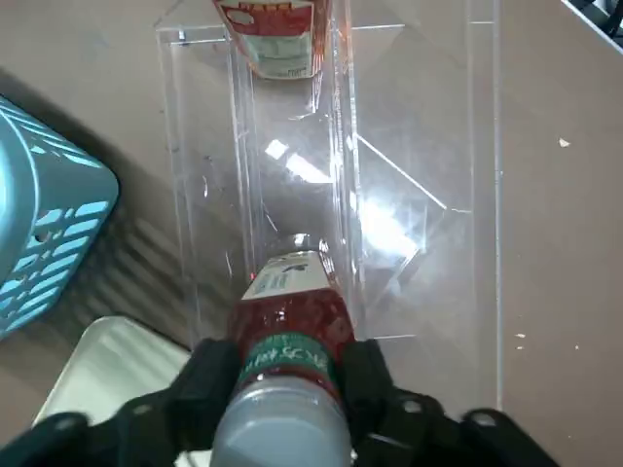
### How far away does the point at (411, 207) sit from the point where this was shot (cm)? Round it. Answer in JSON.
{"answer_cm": 37}

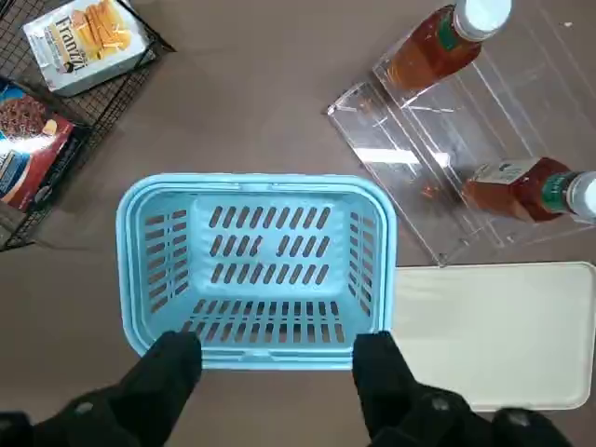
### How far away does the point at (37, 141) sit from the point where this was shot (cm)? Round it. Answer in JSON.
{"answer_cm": 51}

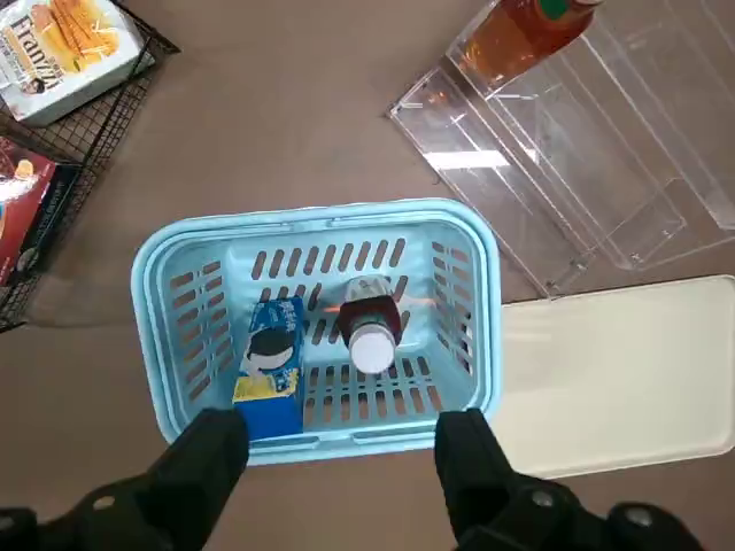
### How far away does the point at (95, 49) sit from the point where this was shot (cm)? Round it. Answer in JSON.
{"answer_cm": 46}

